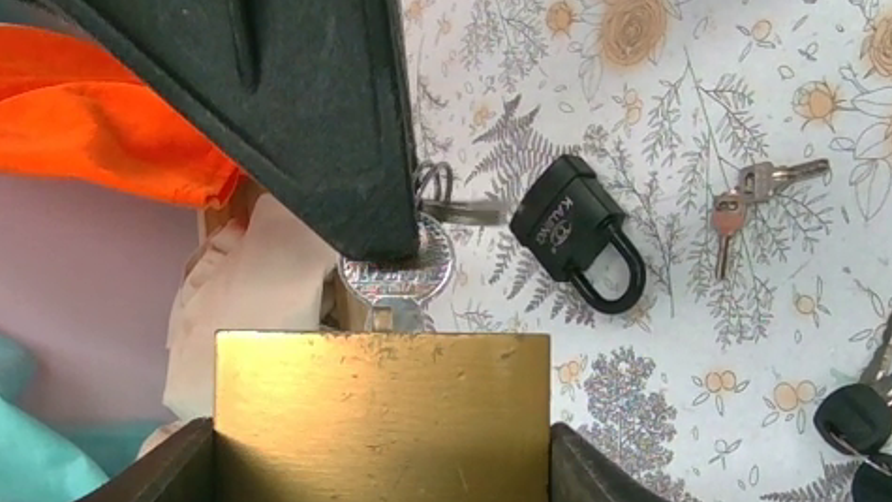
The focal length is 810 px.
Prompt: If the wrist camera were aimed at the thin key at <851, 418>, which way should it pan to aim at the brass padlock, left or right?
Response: left

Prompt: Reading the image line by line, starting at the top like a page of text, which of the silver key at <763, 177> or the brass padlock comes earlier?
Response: the silver key

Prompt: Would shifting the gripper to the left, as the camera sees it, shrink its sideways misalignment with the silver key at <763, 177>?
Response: no

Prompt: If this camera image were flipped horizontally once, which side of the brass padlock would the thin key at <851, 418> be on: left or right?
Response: left

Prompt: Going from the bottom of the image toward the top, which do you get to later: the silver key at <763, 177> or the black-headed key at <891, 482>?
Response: the silver key

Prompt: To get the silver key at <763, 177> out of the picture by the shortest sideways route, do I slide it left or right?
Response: right

